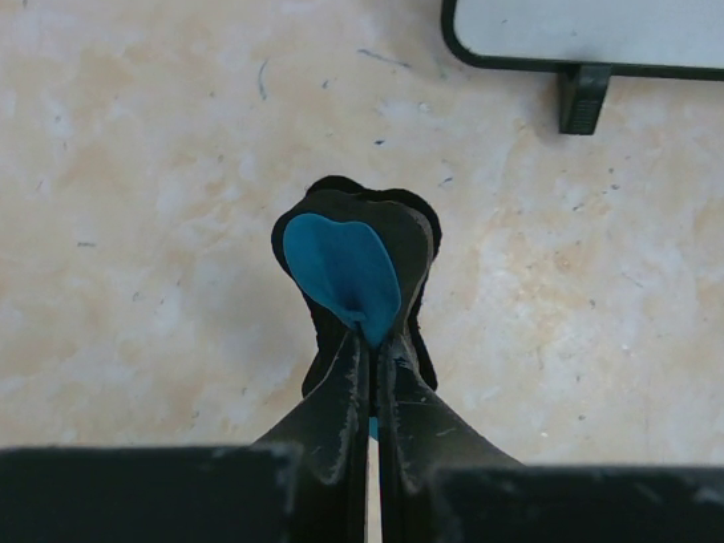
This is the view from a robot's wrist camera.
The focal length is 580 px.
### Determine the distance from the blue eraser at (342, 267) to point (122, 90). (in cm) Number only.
18.1

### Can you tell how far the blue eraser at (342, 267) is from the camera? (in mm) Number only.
122

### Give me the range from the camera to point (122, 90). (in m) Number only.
0.251

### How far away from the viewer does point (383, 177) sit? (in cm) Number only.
25.3

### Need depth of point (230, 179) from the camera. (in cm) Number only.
25.0

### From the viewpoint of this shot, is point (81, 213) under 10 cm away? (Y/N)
N

